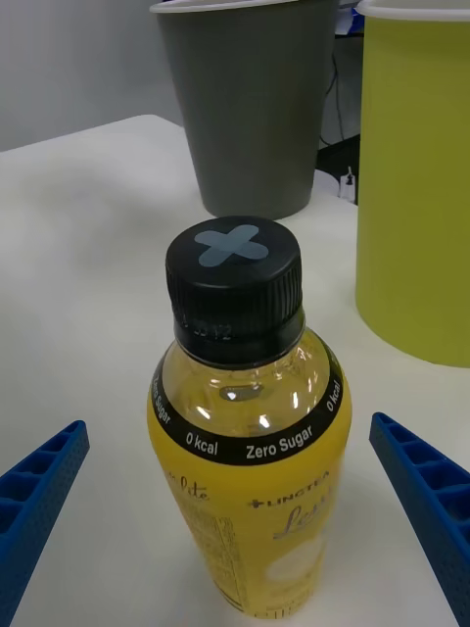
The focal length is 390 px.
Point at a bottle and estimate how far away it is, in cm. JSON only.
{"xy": [251, 421], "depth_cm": 9.3}
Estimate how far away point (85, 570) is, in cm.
22.0
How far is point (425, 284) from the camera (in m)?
0.269
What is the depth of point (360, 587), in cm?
20.6
